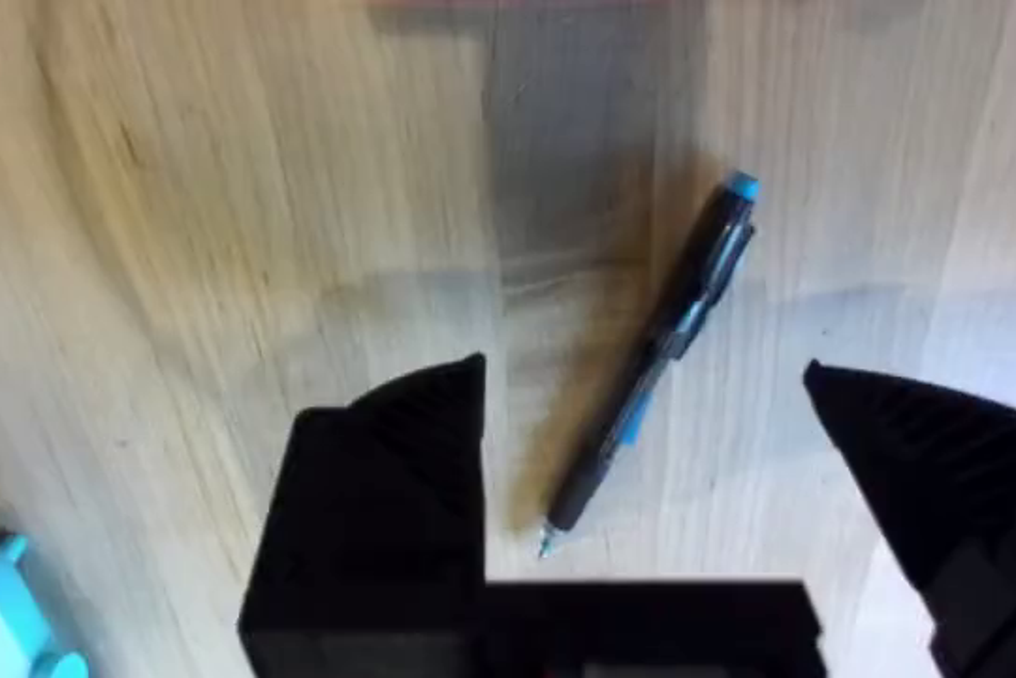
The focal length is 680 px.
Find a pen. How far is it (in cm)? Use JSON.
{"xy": [723, 232], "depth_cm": 20.0}
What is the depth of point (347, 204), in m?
0.202
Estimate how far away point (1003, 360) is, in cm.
23.1
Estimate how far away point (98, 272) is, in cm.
21.0
